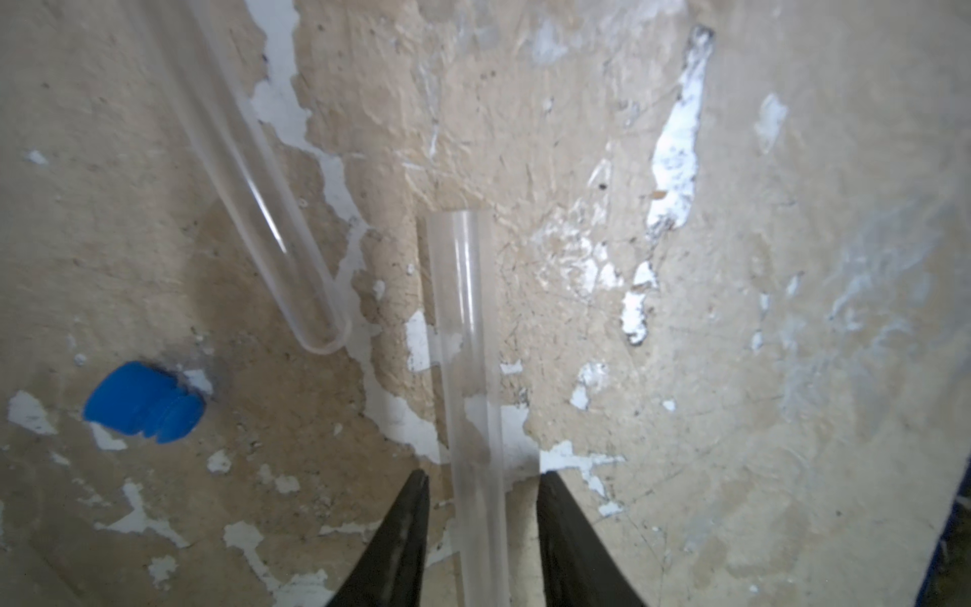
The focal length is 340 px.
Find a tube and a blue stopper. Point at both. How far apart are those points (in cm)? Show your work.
Tube: pixel (200, 83), depth ≈ 8.1 cm
Blue stopper: pixel (139, 401), depth ≈ 8.9 cm
Difference across the image ≈ 7.7 cm
Depth difference = 8.9 - 8.1 = 0.8 cm
Straight-line distance = √(difference across the image² + depth difference²) = √(7.7² + 0.8²) = 7.7 cm
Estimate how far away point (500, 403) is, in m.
0.098
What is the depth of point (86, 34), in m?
0.079
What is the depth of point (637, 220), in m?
0.084
